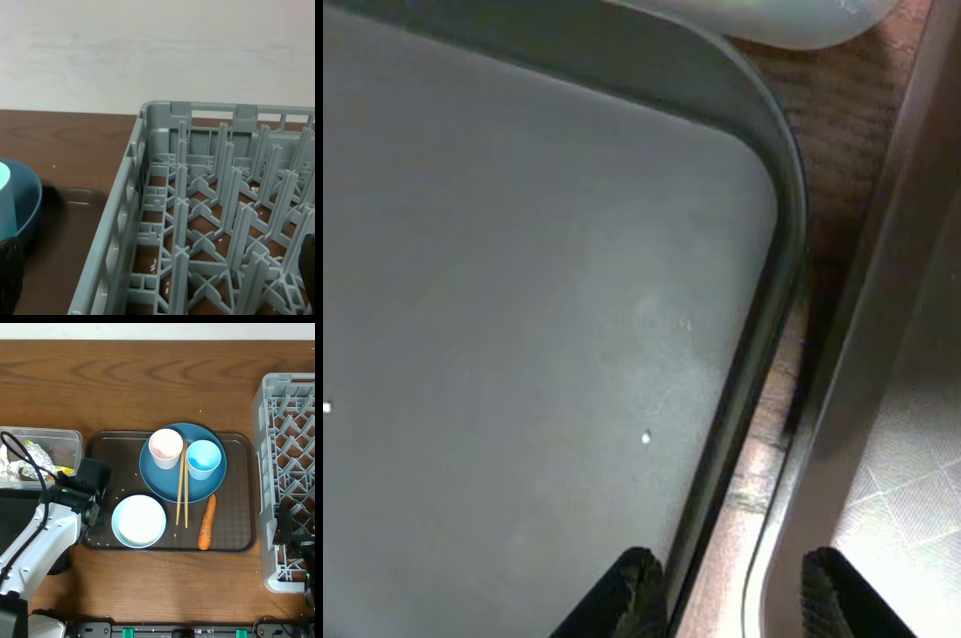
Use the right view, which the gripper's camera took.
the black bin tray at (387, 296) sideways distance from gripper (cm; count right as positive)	-7.4
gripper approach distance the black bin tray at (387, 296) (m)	0.062
